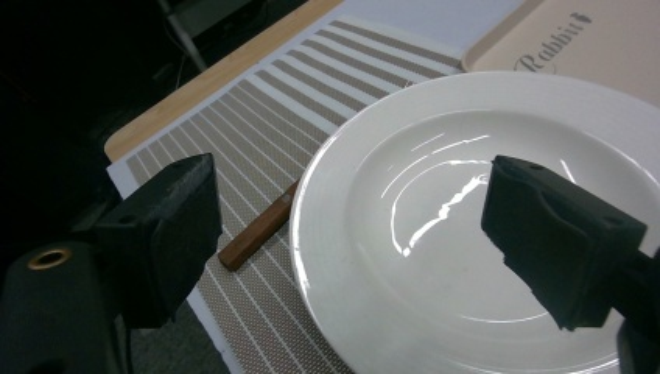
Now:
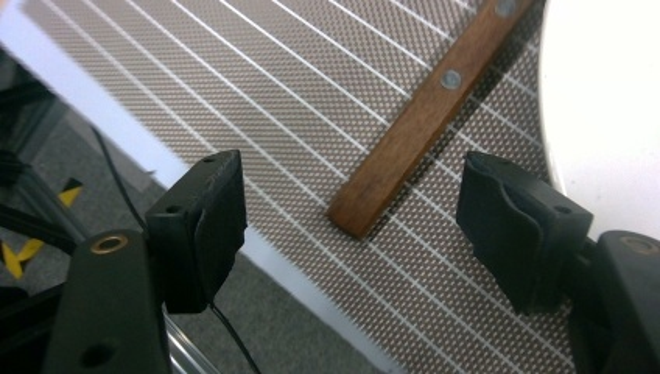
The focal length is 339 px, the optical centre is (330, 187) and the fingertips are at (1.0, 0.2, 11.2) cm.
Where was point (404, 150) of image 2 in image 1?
[258, 226]
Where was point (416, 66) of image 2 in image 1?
[277, 191]
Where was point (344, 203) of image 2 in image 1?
[226, 248]
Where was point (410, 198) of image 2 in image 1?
[263, 255]
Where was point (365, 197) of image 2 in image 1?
[237, 246]
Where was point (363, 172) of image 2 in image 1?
[240, 234]
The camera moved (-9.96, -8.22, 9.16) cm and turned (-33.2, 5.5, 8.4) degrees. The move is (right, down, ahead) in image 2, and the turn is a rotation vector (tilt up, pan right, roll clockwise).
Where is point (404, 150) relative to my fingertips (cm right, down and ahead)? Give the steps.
In image 1: (258, 226)
Lens distortion: small
Corrected for the turn = (258, 226) rotated by (33.2, -5.5, -8.4) degrees = (205, 31)
Disparity in x = 205 - 404 = -199 px
Pixels from centre = 205 - 330 = -125 px
Depth = (focal length · move right - pixels from centre · move ahead) / disparity = (339 · (-9.96) - (-125) · 9.16) / (-199) = (-3376.44 - (-1145)) / (-199) = -2231.44 / (-199) = 11.2 cm
Right of the camera = (x - centre x) · depth / focal length = (404 - 330) · 11.2 / 339 = 2.4 cm
Down from the camera = (y - centre y) · depth / focal length = (150 - 187) · 11.2 / 339 = -1.2 cm
Offset = (right, down, depth) - fingertips = (2.4, -1.2, 11.2) - (1.0, 0.2, 11.2) = (1.4, -1.4, 0.0) cm
Would closing now pinch that exact spot? maybe
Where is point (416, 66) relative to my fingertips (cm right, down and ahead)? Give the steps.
In image 1: (277, 191)
Lens distortion: small
Corrected for the turn = (277, 191) rotated by (33.2, -5.5, -8.4) degrees = (214, -18)
Disparity in x = 214 - 416 = -202 px
Pixels from centre = 214 - 330 = -116 px
Depth = (focal length · move right - pixels from centre · move ahead) / disparity = (339 · (-9.96) - (-116) · 9.16) / (-202) = (-3376.44 - (-1062.56)) / (-202) = -2313.88 / (-202) = 11.5 cm
Right of the camera = (x - centre x) · depth / focal length = (416 - 330) · 11.5 / 339 = 2.9 cm
Down from the camera = (y - centre y) · depth / focal length = (66 - 187) · 11.5 / 339 = -4.1 cm
Offset = (right, down, depth) - fingertips = (2.9, -4.1, 11.5) - (1.0, 0.2, 11.2) = (1.9, -4.3, 0.3) cm
Would closing now pinch that exact spot? no
